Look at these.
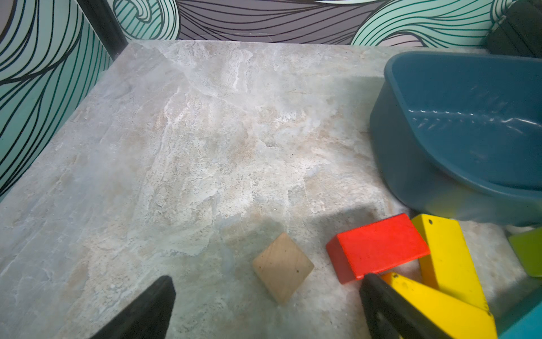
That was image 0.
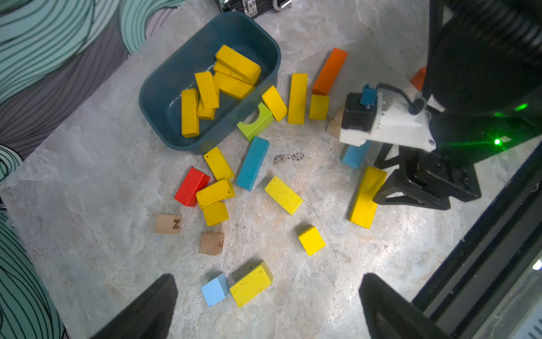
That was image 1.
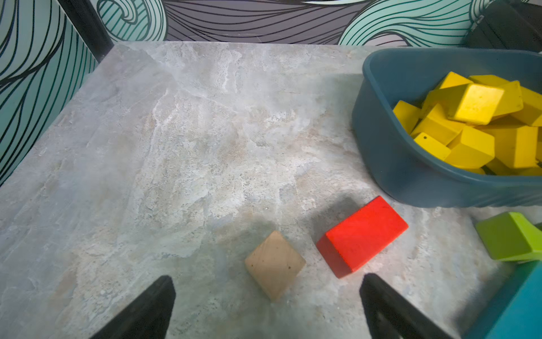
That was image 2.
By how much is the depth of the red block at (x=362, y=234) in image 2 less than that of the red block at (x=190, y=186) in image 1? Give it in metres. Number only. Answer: 0.191
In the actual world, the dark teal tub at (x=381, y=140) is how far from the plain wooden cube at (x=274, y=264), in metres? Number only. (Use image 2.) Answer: 0.128
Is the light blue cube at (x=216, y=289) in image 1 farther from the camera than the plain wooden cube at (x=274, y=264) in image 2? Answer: yes
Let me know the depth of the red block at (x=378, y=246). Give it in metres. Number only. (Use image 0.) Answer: 0.125
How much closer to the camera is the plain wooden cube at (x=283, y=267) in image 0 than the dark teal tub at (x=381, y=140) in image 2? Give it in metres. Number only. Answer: 0.044
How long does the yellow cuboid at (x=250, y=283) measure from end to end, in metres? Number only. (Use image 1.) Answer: 0.063
